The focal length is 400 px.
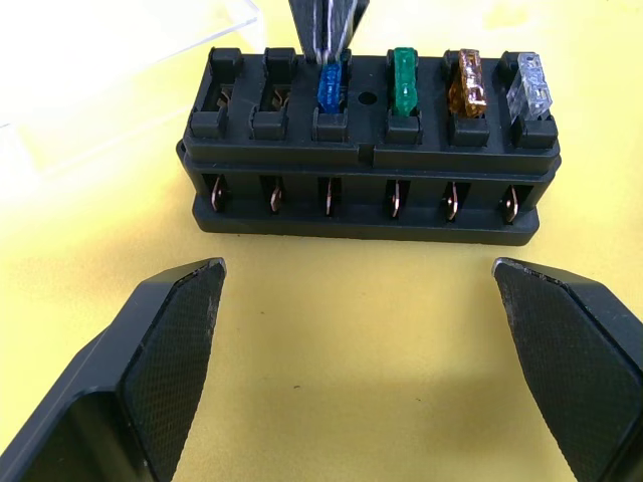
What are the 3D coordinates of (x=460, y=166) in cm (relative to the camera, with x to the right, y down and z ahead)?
(3.4, -1.8, 9.6)

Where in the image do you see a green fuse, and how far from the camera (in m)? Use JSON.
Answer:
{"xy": [403, 82], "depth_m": 0.095}

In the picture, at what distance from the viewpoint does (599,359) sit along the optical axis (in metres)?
0.06

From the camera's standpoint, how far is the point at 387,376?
9.5 centimetres

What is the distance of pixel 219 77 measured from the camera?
0.358 feet

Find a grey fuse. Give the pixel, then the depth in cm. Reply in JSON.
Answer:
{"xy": [529, 89], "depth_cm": 9.3}

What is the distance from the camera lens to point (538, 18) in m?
0.16

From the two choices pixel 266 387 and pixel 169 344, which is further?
pixel 266 387

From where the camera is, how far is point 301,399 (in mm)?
94

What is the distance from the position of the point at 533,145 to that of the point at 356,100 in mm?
44

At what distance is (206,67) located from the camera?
10.9cm

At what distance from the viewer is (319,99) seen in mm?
96

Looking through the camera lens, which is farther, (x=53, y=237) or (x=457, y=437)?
(x=53, y=237)

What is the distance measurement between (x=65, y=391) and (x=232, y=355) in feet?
0.16

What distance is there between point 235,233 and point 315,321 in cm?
3.5

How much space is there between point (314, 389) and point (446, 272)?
47 millimetres

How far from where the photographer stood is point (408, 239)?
0.365 feet

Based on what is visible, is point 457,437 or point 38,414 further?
point 457,437

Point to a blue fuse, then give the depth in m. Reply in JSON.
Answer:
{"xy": [330, 89], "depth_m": 0.095}

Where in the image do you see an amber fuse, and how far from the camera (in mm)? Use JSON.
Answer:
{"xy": [468, 82], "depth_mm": 93}

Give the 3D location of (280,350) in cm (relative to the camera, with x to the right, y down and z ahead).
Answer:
(-1.0, 2.8, 10.0)

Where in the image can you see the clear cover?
(132, 59)
